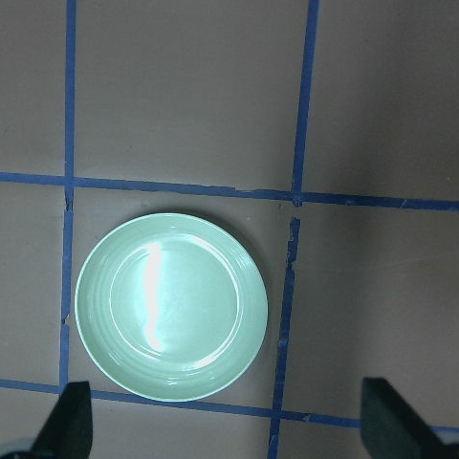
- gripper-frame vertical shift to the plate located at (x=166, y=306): down by 59mm
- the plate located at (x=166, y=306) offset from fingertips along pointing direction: 317mm
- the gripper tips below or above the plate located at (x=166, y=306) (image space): below
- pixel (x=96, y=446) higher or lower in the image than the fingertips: lower
